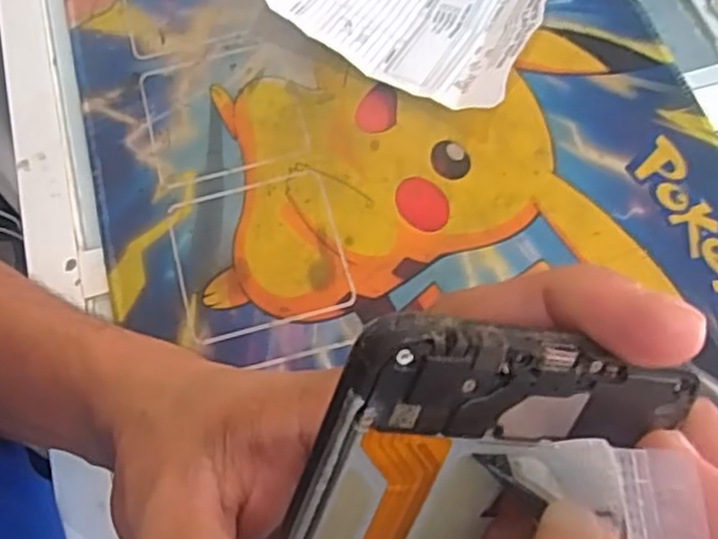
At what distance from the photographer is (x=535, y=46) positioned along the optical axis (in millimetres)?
399

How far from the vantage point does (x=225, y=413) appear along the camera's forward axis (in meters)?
0.182

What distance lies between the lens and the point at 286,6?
0.388 metres

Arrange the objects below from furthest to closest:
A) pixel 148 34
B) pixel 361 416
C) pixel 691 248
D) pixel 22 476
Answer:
pixel 148 34 > pixel 691 248 > pixel 22 476 > pixel 361 416

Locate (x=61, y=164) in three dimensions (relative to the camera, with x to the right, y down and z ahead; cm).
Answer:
(-15.6, -5.5, 37.1)

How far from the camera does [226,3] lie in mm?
405

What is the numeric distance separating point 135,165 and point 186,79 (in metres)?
0.057

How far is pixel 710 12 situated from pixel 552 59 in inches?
3.61

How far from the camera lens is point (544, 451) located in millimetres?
136

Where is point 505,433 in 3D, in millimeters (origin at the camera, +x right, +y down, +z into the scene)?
(26, 30, 136)

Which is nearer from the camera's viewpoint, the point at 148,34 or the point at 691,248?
the point at 691,248

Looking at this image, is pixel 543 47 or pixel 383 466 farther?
pixel 543 47

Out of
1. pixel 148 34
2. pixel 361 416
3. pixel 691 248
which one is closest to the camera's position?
pixel 361 416

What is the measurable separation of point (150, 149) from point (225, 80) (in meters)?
0.056

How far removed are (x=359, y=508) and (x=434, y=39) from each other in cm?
30.5

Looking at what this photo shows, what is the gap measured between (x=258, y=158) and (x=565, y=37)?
17.6 centimetres

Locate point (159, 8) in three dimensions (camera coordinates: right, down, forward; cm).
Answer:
(-11.4, -14.7, 40.7)

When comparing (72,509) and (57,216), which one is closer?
(72,509)

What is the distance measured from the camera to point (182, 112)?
14.89 inches

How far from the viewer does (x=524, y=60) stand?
394 mm

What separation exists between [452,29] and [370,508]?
31.0 centimetres

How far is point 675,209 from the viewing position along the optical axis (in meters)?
0.360

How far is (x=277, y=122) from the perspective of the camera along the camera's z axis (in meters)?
0.377
